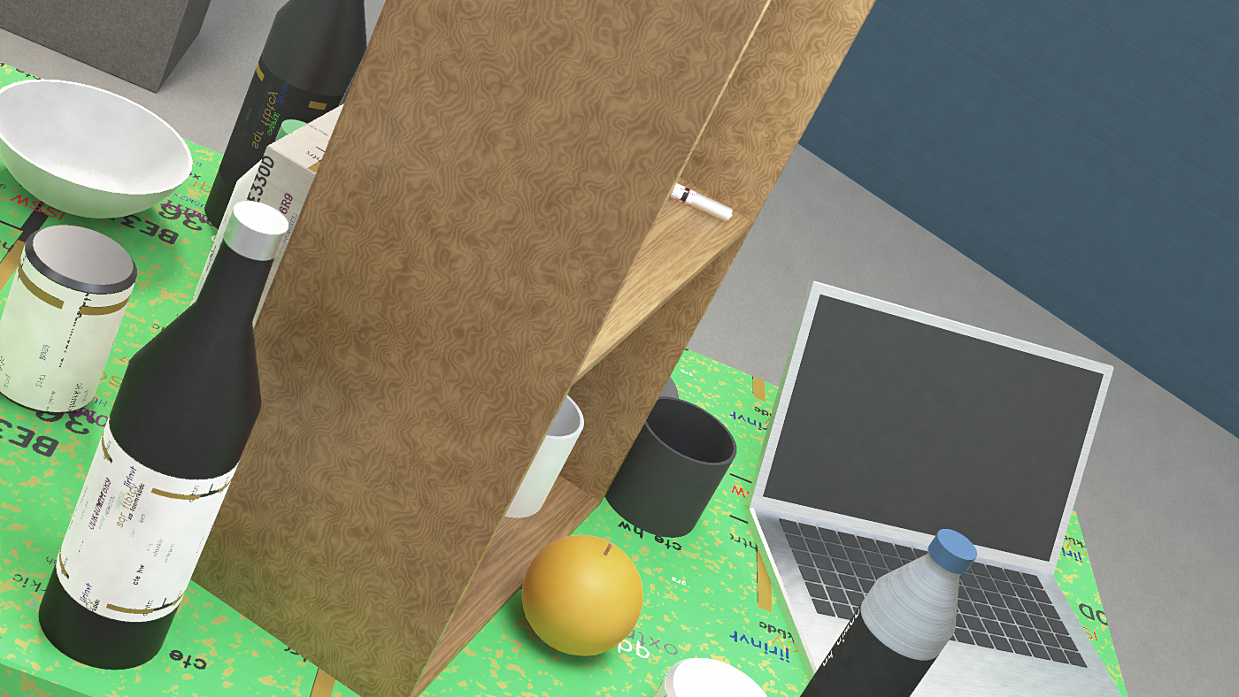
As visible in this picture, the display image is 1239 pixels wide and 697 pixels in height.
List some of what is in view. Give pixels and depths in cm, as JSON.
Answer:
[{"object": "battery", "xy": [702, 202], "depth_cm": 127.9}, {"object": "bowl", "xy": [88, 149], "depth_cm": 152.6}]

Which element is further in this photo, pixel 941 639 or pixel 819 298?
pixel 819 298

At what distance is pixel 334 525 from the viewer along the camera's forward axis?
3.680ft

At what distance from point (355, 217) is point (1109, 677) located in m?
0.819

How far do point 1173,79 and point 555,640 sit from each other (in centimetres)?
343.9

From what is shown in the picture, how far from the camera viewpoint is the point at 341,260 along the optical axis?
3.463 ft

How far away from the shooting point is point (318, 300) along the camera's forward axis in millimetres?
1071

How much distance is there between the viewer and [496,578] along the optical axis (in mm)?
1303

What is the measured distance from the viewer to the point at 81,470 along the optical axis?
1.220 m

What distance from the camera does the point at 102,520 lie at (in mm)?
1037

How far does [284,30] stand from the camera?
144.9cm

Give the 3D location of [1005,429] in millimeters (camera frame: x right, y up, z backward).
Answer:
(333, -70, -1595)

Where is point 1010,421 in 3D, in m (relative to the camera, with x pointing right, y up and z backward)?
(0.337, -0.063, -1.596)

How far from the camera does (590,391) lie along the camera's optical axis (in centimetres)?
140.5

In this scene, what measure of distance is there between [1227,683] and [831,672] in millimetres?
2453

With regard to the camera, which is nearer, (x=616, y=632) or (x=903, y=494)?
(x=616, y=632)

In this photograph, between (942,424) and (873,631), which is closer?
(873,631)

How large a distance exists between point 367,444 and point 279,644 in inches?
6.44
